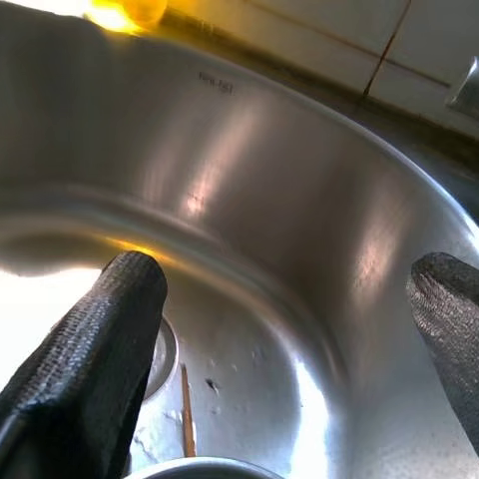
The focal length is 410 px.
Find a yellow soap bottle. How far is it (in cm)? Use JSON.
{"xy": [122, 15], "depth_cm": 31.9}
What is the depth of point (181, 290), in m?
0.398
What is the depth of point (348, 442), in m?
0.302
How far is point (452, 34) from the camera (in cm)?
31.1
